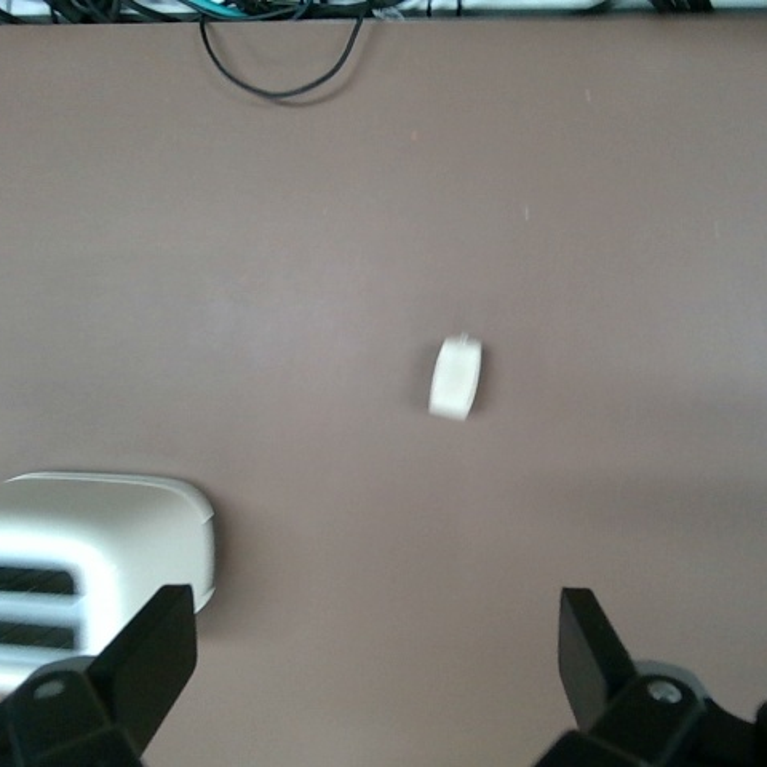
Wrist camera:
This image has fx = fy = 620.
right shift needed to reach the toaster at (x=51, y=576)? Yes or no?
Answer:
no
how far ahead of the gripper tips is the toaster at (x=51, y=576) along its axis
Answer in a sentence.
Answer:
I'd say 28.9cm.
